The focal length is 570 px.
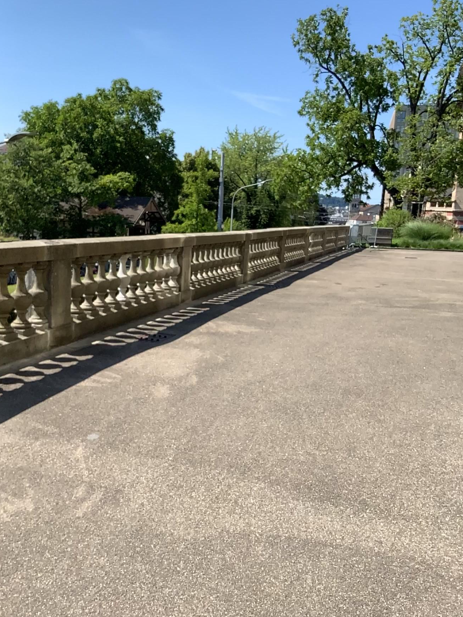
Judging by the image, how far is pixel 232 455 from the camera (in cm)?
350

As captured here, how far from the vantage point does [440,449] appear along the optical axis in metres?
3.65

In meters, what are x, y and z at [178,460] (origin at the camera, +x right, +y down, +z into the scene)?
(-0.31, 0.90, 3.38)

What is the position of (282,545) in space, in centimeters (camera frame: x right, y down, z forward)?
(23, 107, 259)

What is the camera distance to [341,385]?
487cm

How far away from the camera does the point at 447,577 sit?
2433mm

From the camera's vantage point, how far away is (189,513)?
281 cm

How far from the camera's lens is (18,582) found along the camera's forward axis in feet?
7.35

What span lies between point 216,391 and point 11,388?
5.58ft

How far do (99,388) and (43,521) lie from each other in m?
1.99

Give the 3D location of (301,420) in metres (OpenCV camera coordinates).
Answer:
(0.50, 0.80, 4.10)

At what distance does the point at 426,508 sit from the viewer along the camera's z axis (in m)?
2.96

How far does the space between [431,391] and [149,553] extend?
302 cm

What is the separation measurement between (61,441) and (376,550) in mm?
1975

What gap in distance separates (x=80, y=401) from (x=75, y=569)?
2.03 meters

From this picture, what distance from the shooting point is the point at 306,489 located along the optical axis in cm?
311

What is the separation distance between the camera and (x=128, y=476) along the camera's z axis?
3.15 metres

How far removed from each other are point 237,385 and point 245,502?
193 centimetres
